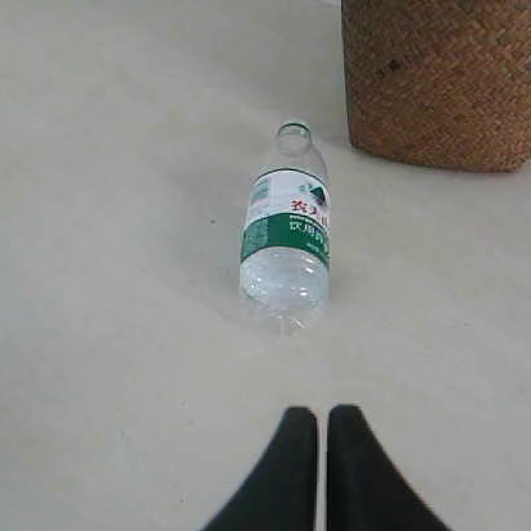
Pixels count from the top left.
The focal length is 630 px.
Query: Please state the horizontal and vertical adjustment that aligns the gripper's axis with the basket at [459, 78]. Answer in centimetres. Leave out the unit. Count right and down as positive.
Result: 10.7, -4.7
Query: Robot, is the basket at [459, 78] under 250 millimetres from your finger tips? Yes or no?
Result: No.
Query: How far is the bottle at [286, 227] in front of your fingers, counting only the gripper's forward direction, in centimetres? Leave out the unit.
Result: 30.2
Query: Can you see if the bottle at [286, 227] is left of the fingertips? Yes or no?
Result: Yes.
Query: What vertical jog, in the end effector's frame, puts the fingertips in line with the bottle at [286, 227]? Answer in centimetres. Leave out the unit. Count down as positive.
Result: 4.0
